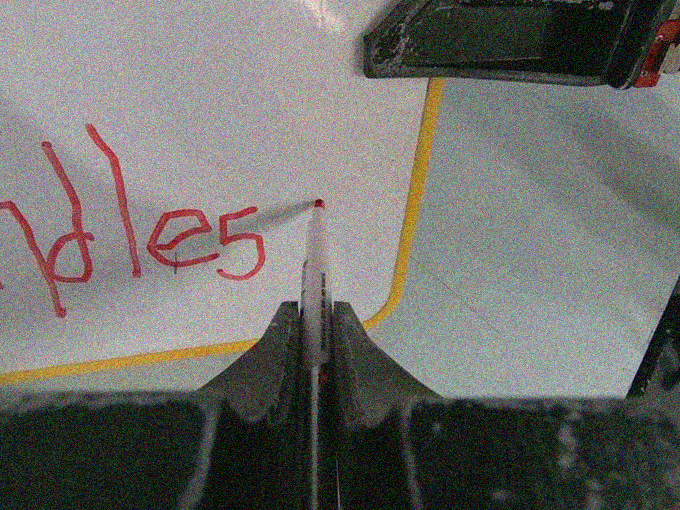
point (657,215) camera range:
346 mm
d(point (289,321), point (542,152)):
277 mm
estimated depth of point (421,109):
177 mm
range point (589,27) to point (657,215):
253 mm
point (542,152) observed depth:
332 mm
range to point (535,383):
290 mm
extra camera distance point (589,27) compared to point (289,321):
28 mm
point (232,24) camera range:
143 mm
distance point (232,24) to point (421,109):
75 mm
